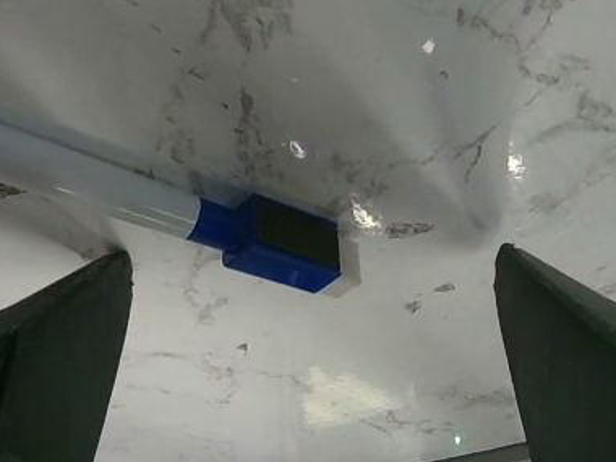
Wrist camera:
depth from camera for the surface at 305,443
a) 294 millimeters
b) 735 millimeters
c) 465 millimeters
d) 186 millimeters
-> a
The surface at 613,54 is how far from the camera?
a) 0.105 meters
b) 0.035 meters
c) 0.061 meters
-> a
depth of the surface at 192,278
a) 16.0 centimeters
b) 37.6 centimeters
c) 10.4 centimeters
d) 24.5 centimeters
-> a
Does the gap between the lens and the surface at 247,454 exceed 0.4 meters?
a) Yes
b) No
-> b
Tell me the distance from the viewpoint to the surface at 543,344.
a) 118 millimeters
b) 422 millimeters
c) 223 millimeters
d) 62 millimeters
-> a
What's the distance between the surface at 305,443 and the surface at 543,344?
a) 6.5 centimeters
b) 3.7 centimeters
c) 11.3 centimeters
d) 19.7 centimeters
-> d
